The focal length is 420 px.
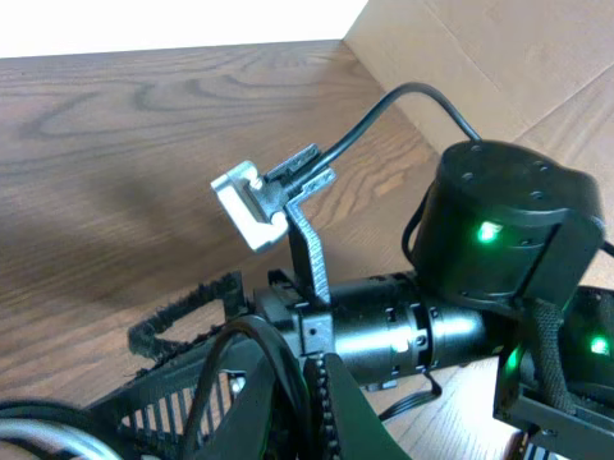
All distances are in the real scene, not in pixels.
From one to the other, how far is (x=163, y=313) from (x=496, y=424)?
510 millimetres

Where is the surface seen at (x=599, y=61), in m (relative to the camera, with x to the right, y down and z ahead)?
(0.465, -0.268, 0.662)

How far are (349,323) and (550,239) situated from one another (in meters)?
0.091

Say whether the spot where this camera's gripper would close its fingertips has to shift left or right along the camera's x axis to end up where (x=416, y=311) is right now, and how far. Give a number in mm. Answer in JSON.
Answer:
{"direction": "right", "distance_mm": 55}

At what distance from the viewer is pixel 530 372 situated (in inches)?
7.16

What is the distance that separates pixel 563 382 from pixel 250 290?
0.336 metres

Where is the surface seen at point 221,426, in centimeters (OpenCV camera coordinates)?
(-1.3, 3.0, 6.3)

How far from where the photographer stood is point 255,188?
194 millimetres

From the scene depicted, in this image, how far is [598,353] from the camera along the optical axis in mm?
188

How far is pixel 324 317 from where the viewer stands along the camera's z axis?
179 millimetres

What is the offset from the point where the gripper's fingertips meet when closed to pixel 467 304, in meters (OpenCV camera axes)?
(0.077, 0.001, 0.099)

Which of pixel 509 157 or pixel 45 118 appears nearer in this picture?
pixel 509 157

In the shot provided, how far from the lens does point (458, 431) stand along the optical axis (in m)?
0.522

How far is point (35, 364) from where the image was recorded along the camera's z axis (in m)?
0.324

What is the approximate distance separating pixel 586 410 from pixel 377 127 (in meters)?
0.683

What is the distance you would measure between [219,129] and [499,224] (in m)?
0.470

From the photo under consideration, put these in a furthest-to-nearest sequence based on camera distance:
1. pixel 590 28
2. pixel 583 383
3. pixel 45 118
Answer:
pixel 590 28, pixel 45 118, pixel 583 383

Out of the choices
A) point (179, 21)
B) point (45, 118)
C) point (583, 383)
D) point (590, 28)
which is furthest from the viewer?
point (590, 28)

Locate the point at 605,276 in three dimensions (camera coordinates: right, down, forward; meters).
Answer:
(0.548, 0.086, 0.763)

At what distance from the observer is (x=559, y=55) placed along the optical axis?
0.691 m

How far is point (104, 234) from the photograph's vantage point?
40.8 cm

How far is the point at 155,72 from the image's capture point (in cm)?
56.1

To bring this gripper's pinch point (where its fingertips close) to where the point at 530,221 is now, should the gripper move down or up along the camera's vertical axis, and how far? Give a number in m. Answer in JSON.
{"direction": "up", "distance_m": 0.037}

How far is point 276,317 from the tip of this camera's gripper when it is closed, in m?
0.084

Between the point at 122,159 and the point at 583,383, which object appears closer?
the point at 583,383

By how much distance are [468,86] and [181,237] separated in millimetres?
630

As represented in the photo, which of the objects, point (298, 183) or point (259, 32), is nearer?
point (298, 183)
